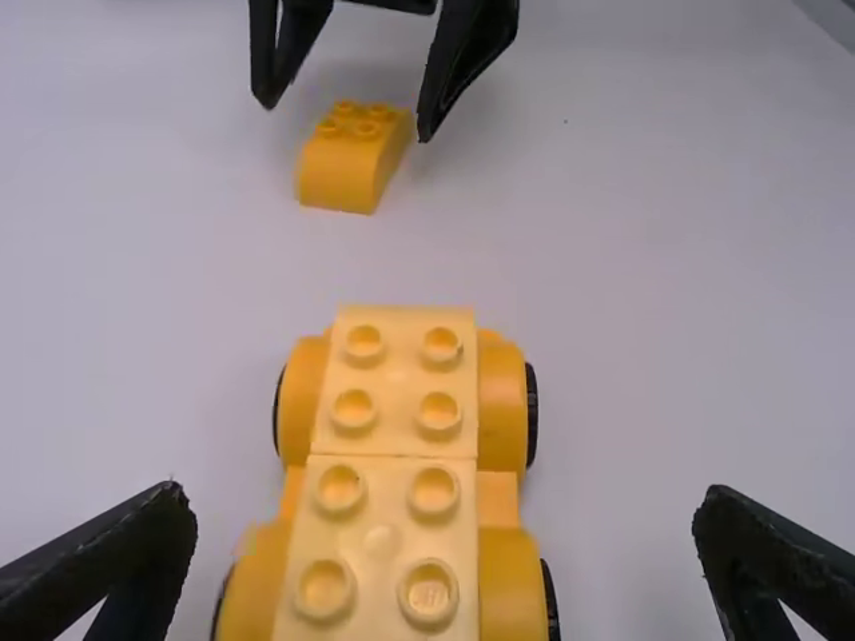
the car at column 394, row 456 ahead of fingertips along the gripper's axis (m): 0.007
